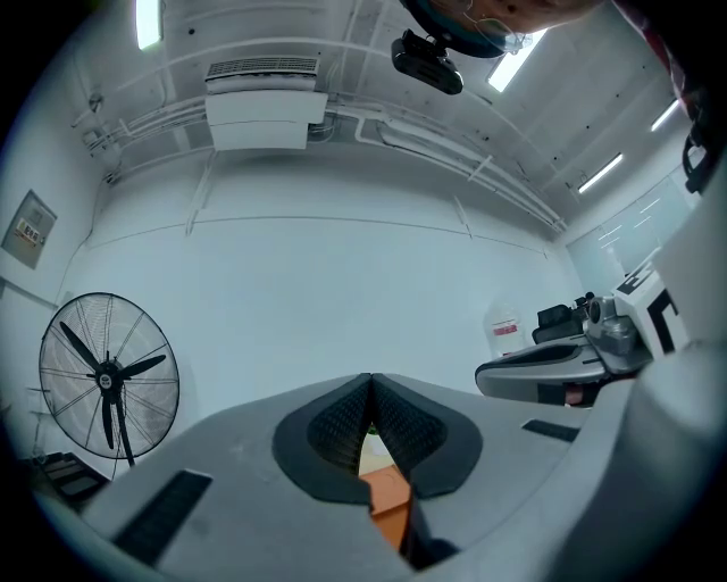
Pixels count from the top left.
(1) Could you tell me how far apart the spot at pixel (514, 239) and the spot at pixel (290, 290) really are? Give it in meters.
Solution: 3.007 m or so.
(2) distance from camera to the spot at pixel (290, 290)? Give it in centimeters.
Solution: Roughly 95.1 cm.
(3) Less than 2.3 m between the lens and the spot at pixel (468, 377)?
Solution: yes
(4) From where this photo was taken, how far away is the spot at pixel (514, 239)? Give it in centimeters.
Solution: Approximately 208.3 cm.
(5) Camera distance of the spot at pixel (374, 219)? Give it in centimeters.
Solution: The camera is 133.2 cm from the spot at pixel (374, 219).
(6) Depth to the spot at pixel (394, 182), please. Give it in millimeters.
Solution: Roughly 1624 mm from the viewpoint.
